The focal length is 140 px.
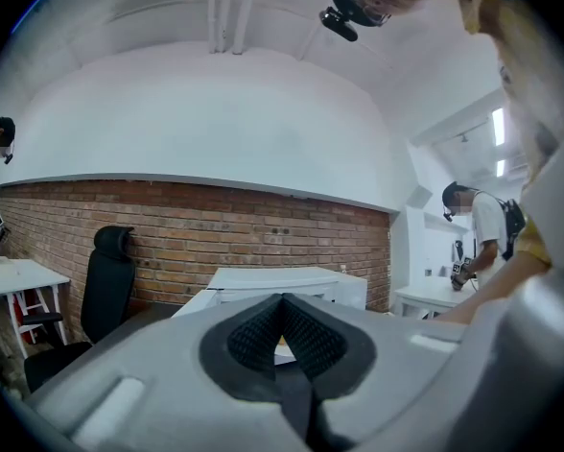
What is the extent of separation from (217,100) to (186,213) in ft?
2.504

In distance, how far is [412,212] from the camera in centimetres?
109.1

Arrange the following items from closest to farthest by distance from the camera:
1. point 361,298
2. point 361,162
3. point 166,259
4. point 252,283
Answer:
point 252,283
point 361,298
point 166,259
point 361,162

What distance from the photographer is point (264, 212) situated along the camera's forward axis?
33.99 inches

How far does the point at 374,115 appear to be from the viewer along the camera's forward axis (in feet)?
4.121

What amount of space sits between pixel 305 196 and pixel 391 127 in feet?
4.725

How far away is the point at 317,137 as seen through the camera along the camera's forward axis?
908 millimetres

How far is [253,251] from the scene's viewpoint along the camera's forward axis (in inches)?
31.98

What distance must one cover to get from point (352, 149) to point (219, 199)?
3.458 ft

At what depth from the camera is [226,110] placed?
735 millimetres

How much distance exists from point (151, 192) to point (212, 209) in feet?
1.321

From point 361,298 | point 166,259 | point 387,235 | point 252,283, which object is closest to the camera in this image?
point 252,283

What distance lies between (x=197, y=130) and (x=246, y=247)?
740 millimetres

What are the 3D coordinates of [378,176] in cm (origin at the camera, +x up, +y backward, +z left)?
(42.7, -106.3, -82.3)

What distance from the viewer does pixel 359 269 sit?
1.027 meters

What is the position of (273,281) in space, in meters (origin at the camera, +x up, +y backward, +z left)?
(-0.147, -0.366, 0.022)

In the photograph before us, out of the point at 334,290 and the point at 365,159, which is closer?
the point at 334,290

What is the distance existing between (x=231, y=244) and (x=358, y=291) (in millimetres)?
654

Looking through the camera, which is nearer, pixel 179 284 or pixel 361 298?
pixel 361 298

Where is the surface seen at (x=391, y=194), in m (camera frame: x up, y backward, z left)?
(0.284, -1.095, -0.982)

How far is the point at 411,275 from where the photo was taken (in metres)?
0.972

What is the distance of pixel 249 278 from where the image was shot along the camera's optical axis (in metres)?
0.391

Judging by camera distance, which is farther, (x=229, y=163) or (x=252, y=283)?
(x=229, y=163)
